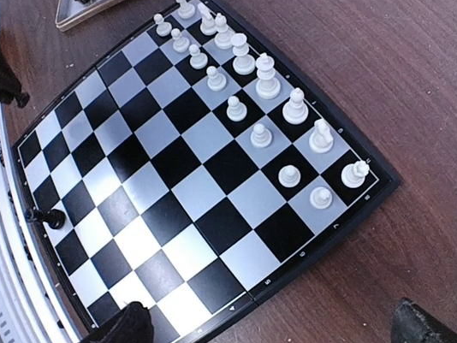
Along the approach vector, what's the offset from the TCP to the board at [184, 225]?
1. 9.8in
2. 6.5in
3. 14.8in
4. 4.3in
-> 4
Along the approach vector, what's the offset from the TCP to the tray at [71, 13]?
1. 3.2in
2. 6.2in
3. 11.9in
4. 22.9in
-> 3
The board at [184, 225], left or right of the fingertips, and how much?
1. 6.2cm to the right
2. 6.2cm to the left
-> 2
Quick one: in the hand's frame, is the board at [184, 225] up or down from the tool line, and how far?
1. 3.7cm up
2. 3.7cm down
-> 2
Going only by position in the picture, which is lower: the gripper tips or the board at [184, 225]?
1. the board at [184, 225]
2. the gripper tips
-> 2
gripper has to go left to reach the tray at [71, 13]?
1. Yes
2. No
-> 1
